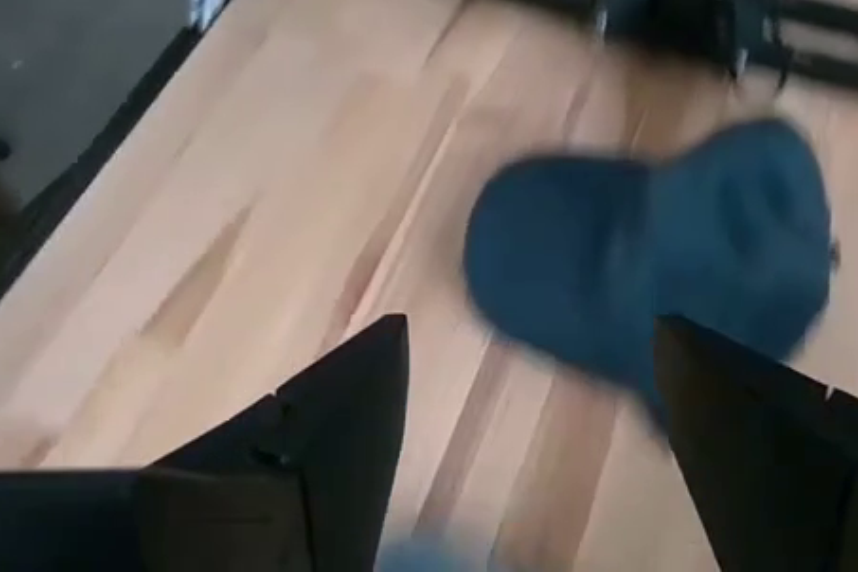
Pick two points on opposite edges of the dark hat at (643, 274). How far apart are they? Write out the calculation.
True size ≈ 21.0 cm
Edges: (473, 302), (830, 244)
Size in the image = sqrt((830 - 473)^2 + (302 - 244)^2) = 362 px
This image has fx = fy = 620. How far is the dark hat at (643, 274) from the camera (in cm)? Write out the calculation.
Depth = focal length * true size / size in the image = 620 * 21.0 / 362 = 36.0 cm
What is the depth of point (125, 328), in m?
0.400
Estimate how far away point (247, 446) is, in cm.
6.1
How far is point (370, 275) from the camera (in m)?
0.410
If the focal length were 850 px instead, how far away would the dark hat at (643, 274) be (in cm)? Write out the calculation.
Depth = focal length * true size / size in the image = 850 * 21.0 / 362 = 49.3 cm
